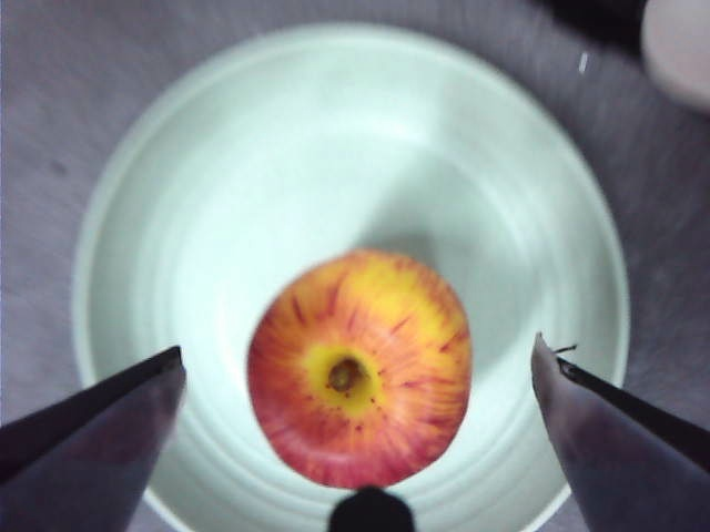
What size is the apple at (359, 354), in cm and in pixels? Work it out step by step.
Actual span ≈ 6.2 cm
Opposite edges: (359, 249), (359, 487)
Apparent span = 487 - 249 = 238 px
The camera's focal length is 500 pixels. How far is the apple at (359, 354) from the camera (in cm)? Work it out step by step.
Depth = focal length · actual span / apparent span = 500 · 6.2 / 238 = 13.0 cm
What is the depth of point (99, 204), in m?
0.19
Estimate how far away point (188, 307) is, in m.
0.21
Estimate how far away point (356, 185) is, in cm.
19.9
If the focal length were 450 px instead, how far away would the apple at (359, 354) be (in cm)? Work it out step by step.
Depth = focal length · actual span / apparent span = 450 · 6.2 / 238 = 11.7 cm
